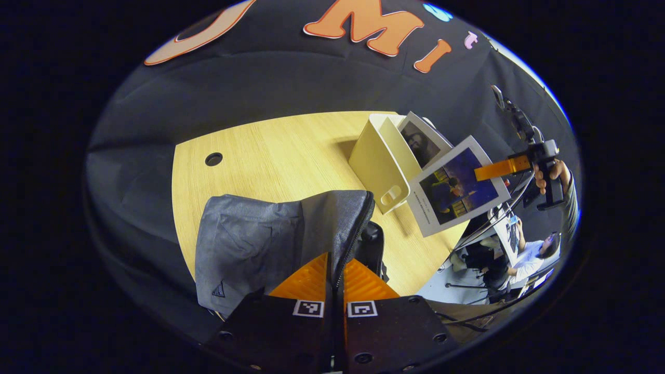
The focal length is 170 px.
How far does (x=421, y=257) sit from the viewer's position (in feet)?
1.33

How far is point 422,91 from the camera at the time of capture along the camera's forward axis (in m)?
0.68

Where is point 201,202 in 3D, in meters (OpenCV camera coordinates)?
(-0.318, 0.033, 0.319)

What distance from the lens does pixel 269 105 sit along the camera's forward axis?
458mm

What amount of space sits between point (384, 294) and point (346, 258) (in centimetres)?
4.7

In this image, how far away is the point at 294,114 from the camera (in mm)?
562

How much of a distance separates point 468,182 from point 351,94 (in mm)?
548

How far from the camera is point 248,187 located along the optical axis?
1.254ft

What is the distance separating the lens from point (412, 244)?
420mm

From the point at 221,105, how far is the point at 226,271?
1.625 feet

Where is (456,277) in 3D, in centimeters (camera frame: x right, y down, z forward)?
(138.8, 109.6, 118.8)

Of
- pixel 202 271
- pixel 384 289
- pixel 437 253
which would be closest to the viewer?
pixel 384 289

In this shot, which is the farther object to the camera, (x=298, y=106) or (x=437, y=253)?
(x=298, y=106)

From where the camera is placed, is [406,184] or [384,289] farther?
[406,184]

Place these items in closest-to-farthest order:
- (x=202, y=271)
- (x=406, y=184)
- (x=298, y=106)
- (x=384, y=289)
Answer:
(x=384, y=289) → (x=202, y=271) → (x=406, y=184) → (x=298, y=106)

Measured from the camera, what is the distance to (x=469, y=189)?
0.804 ft

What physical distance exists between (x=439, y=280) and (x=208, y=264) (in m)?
1.81

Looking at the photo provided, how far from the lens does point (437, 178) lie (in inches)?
12.16

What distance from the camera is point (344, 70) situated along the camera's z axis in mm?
418

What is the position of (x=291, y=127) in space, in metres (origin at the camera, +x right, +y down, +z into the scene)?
(-0.140, -0.257, 0.544)

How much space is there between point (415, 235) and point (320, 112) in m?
0.63

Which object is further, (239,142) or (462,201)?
(239,142)

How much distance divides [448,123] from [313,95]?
108.1 cm
